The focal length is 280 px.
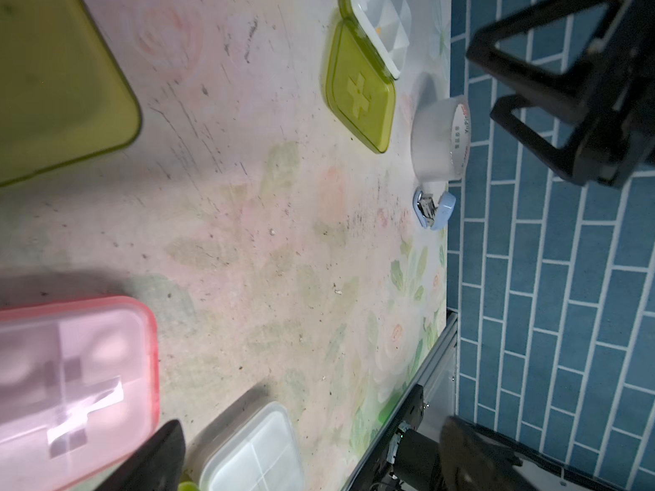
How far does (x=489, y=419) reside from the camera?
0.651 meters

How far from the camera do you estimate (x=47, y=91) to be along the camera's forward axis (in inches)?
4.11

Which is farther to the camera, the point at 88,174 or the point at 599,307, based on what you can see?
the point at 599,307

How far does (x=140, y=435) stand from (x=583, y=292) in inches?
24.46

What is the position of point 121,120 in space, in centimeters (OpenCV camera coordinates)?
(-9.1, -5.1, 12.2)

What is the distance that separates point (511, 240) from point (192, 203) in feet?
1.797

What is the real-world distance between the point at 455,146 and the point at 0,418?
1.345 feet

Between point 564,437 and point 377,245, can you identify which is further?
point 564,437

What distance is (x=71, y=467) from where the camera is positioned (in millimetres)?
103

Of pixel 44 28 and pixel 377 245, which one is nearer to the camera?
pixel 44 28

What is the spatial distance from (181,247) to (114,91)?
0.071 metres

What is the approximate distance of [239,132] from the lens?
17.4cm

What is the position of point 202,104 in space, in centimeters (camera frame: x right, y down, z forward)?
(-6.9, -7.2, 15.5)

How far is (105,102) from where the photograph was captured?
0.118 m

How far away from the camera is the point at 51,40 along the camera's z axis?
0.105 meters

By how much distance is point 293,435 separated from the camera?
0.205 meters

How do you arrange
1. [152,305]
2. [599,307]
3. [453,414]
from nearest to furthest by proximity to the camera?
[152,305] → [599,307] → [453,414]

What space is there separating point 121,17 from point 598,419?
2.622 feet

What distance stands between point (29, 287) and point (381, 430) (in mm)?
409

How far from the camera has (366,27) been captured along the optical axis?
24.5 cm

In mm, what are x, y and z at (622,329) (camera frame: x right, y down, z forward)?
(464, 126, 467)

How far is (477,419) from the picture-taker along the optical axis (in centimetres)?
66.9

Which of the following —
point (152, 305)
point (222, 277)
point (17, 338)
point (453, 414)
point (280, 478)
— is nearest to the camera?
point (17, 338)
